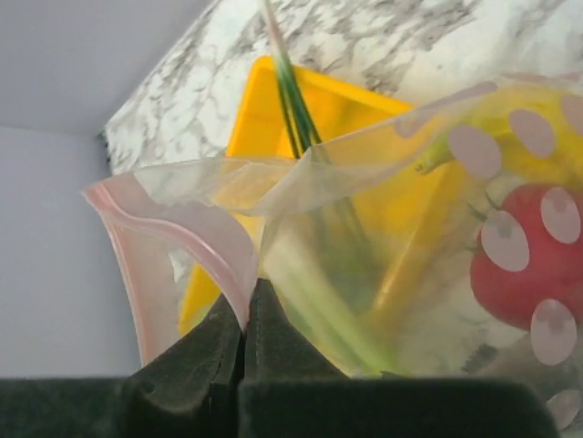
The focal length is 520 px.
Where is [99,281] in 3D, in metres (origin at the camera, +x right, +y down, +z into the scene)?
(-0.319, 0.104, 0.842)

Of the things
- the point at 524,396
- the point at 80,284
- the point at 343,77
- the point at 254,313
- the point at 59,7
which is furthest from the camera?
the point at 80,284

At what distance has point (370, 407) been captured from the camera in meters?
0.033

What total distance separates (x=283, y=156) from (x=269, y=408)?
1.820ft

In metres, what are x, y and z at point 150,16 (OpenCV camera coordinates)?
(-0.190, -0.273, 0.685)

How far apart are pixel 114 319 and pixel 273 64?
53.1 centimetres

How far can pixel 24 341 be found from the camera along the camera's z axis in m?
0.728

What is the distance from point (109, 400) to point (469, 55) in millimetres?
457

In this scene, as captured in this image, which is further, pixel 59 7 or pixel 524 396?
pixel 59 7

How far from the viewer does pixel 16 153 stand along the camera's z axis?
826mm

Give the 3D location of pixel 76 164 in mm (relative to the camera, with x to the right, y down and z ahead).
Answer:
(-381, -97, 894)

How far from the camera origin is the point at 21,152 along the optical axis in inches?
32.78

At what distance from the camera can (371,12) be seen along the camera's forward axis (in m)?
0.505

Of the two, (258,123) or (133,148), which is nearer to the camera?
(258,123)

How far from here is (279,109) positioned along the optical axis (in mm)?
561

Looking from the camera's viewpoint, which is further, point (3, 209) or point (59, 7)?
point (3, 209)

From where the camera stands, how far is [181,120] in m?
0.729

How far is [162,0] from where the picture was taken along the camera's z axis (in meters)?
0.665

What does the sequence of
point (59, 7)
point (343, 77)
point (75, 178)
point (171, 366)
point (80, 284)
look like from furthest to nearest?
point (75, 178) → point (80, 284) → point (59, 7) → point (343, 77) → point (171, 366)

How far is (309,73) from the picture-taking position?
476 millimetres

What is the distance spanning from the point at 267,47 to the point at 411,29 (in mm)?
193

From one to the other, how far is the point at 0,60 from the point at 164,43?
0.735 feet

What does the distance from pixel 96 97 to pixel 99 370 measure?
1.438 ft
